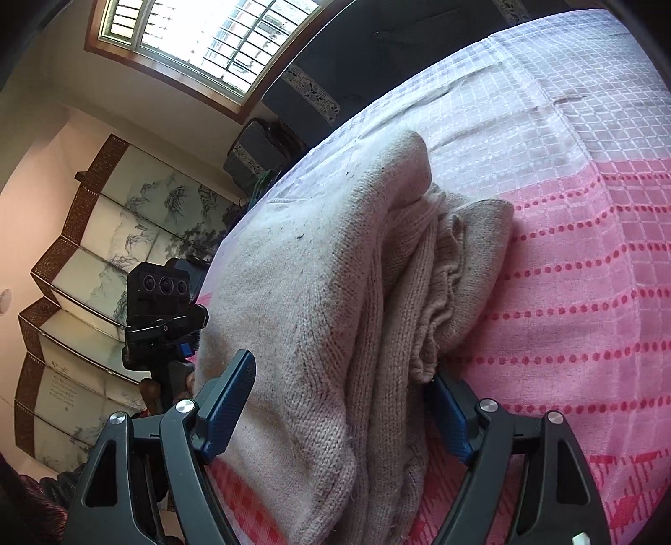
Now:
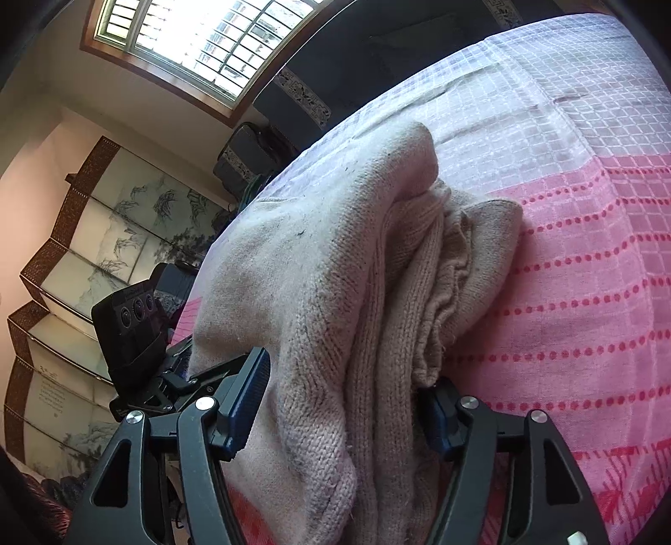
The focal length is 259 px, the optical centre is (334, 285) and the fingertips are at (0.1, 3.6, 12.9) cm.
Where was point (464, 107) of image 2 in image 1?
[466, 108]
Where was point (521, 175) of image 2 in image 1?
[518, 180]
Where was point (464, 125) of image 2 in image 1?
[464, 127]
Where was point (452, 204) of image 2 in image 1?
[447, 207]
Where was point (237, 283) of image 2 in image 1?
[243, 281]
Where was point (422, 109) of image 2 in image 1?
[425, 110]
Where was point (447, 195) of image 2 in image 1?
[441, 200]
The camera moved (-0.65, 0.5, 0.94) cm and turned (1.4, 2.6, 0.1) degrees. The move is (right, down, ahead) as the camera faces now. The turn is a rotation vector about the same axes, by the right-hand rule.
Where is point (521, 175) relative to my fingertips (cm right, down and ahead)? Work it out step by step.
Same point in image 1: (518, 180)
Lens distortion: too large to triangulate
Depth ≈ 11.2 cm
Right of the camera ≈ 10.9 cm
Down from the camera ≈ -6.4 cm
From the fingertips = (right, down, depth) - fingertips = (10.9, -6.4, 11.2) - (0.1, 3.6, 12.9) = (10.8, -10.0, -1.7) cm
If I closed now, would that point be between the fingertips? no
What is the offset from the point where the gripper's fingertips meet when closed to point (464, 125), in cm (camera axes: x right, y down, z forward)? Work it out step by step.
Same point in image 1: (464, 127)
Lens distortion: significant, but it mostly cancels in the depth
Corrected for the turn = (464, 127) rotated by (-1.4, -2.6, -0.1) degrees = (448, 139)
Shift in x = 448 - 464 = -16 px
Pixels from centre = 448 - 334 = 114 px
Depth = (focal length * move right - pixels from centre * move ahead) / shift = (259 * (-0.65) - 114 * 0.94) / (-16) = (-168.35 - 107.16) / (-16) = -275.51 / (-16) = 17.2 cm
Right of the camera ≈ 11.2 cm
Down from the camera ≈ -13.8 cm
From the fingertips = (right, down, depth) - fingertips = (11.2, -13.8, 17.2) - (0.1, 3.6, 12.9) = (11.1, -17.4, 4.3) cm
If I closed now, would that point be between the fingertips? no
